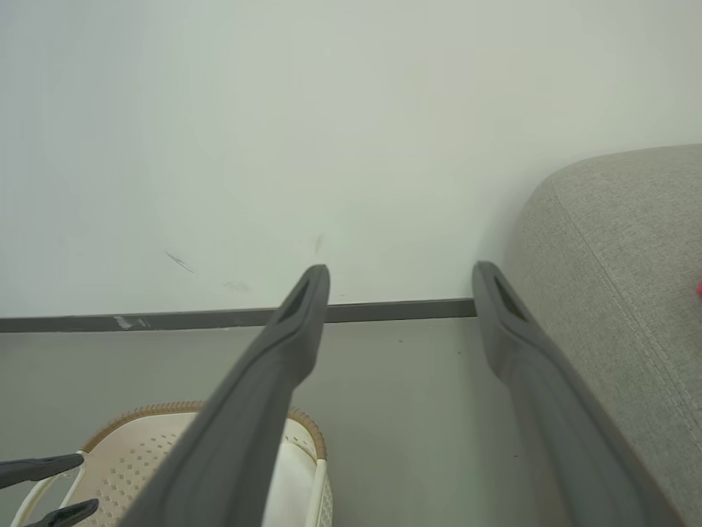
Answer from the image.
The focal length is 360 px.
How far is pixel (371, 230) from where the picture was taken? No need to be exact. Write numbers in words.
Fifty-five centimetres.
Distance of pixel (153, 383) from the lens? No need to be exact. Write numbers in words.
Sixty-seven centimetres.
Find the depth of pixel (115, 277). No need to be exact. Write numbers in words.
Sixty-nine centimetres.
Check whether pixel (88, 256) lies at a greater depth than pixel (687, 450). Answer yes or no.
Yes.
What distance separates pixel (88, 219) from the camera? No need to be exact. Write numbers in words.
Sixty-one centimetres.
